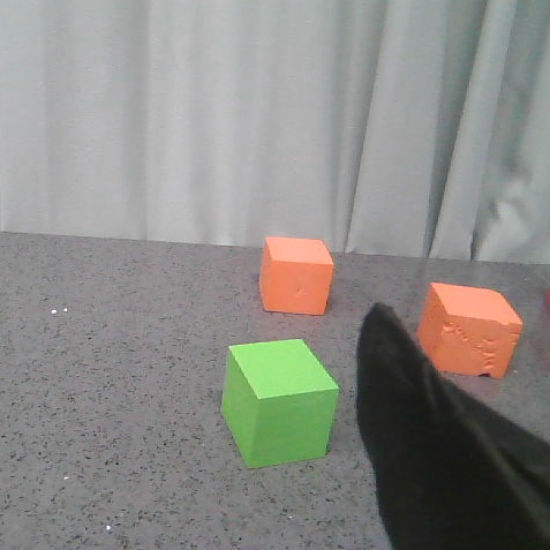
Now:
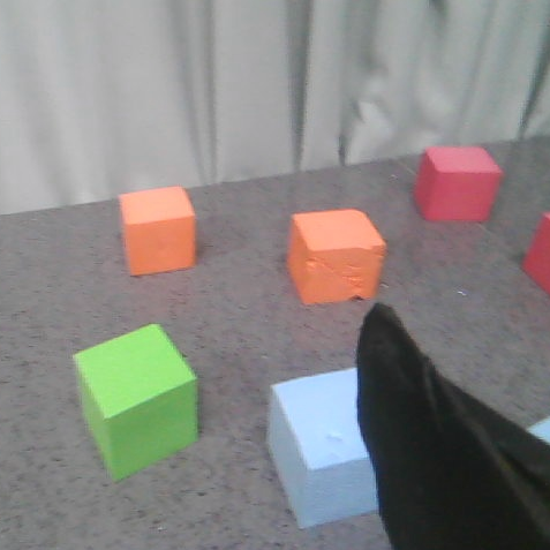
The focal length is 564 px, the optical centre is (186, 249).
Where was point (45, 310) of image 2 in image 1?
[188, 321]
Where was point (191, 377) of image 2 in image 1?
[335, 387]
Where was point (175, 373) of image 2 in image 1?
[320, 380]
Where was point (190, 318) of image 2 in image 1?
[320, 355]
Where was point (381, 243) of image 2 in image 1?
[518, 322]
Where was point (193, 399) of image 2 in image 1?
[331, 410]
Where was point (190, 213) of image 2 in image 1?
[330, 263]
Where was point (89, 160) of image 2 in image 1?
[238, 208]
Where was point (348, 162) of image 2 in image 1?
[478, 259]
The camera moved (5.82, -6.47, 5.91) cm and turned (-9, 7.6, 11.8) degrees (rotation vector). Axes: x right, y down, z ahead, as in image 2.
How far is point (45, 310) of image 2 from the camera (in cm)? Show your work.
Match in image 1: (188, 321)
Lens distortion: small
Without the rotation = (188, 321) rotated by (9, -7.6, -11.8) degrees = (119, 238)
Shift in x = 119 − 45 = 74 px
Pixels from centre = 119 − 186 = -67 px
Depth = (focal length × move right − pixels from centre × move ahead) / shift = (564 × 5.82 − (-67) × 5.91) / 74 = (3282.48 − (-395.97)) / 74 = 3678.45 / 74 = 49.7 cm
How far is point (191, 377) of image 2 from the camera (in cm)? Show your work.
Match in image 1: (335, 387)
Lens distortion: small
Without the rotation = (335, 387) rotated by (9, -7.6, -11.8) degrees = (270, 270)
Shift in y = 270 − 377 = -107 px
Pixels from centre = 270 − 249 = 21 px
Depth = (focal length × move down − pixels from centre × move ahead) / shift = (564 × (-6.47) − 21 × 5.91) / (-107) = (-3649.08 − 124.11) / (-107) = -3773.19 / (-107) = 35.3 cm
